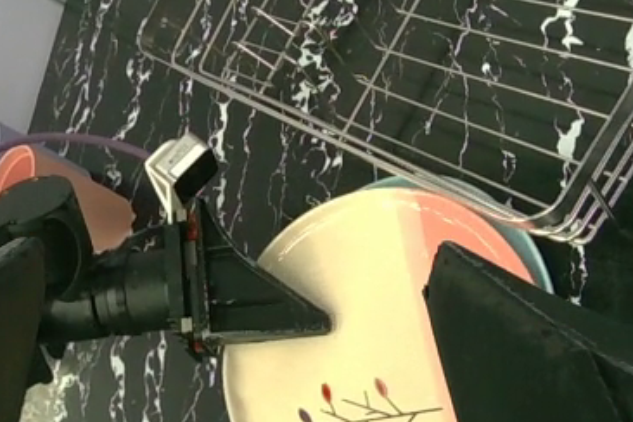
> Please report the distance between the fingertips and the dish rack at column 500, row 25.
The distance separating the dish rack from the fingertips is 39.5 centimeters.
> Robot, is the plate at column 343, row 421 under 20 centimeters from your finger tips?
no
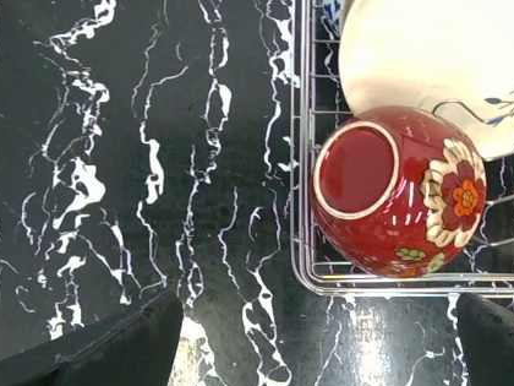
> Please report the distance between the fingertips and the red bowl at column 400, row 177.
The distance separating the red bowl from the fingertips is 13.2 centimeters.
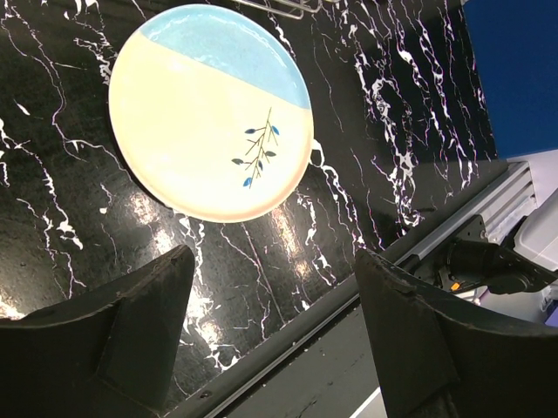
> Please report the distance between the fingertips and the plate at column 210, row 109.
The distance separating the plate from the fingertips is 22.6 centimeters.
